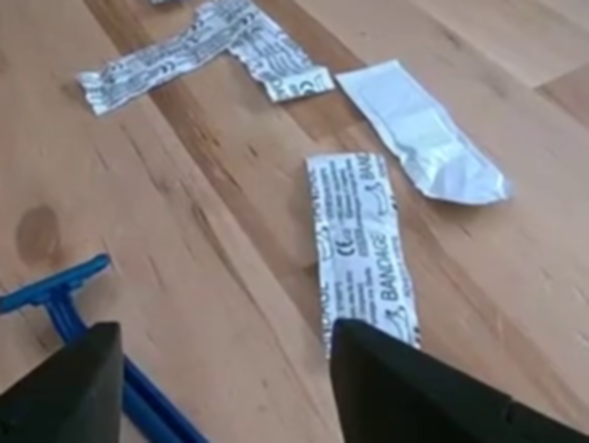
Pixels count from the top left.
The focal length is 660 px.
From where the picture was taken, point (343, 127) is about 26.7cm away.
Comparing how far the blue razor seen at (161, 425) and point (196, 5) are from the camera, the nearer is the blue razor seen at (161, 425).
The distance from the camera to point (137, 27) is 31.3cm.
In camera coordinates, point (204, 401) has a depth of 19.1cm.
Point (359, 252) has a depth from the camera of 22.3cm.
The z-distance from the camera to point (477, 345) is 20.6cm.
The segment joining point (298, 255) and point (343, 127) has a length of 6.6cm.
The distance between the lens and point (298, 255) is 22.6cm.
